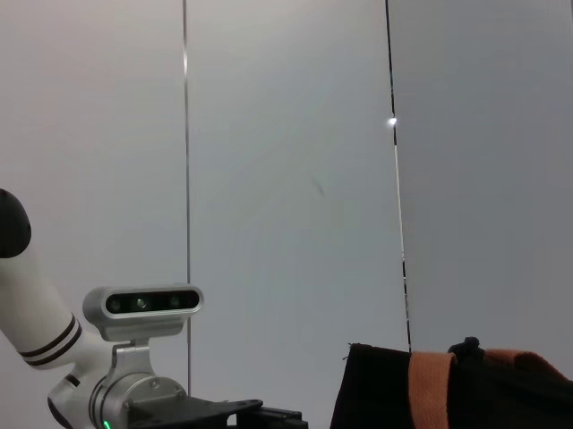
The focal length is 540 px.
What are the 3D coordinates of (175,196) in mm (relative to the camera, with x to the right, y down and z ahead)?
(-181, -30, 836)

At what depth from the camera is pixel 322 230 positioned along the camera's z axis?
3.022ft

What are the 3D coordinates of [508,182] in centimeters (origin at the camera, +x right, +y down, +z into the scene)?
(31.8, -4.9, 80.3)

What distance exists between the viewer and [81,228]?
78.2cm

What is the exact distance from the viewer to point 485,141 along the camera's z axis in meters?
0.84

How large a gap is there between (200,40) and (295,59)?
6.42 inches

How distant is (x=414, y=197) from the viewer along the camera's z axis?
37.58 inches

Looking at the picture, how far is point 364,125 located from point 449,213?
8.57 inches

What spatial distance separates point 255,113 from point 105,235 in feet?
1.01

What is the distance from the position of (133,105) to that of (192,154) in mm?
111

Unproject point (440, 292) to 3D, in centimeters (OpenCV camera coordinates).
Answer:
(24.6, 12.9, 90.8)

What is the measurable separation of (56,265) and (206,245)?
21.3 cm

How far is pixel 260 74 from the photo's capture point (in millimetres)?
908

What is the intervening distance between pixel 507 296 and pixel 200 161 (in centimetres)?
50.6

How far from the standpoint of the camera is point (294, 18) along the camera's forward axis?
3.095 ft

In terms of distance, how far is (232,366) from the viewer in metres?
0.84

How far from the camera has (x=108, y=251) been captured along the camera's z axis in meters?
0.79

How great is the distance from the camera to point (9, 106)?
76.2 centimetres
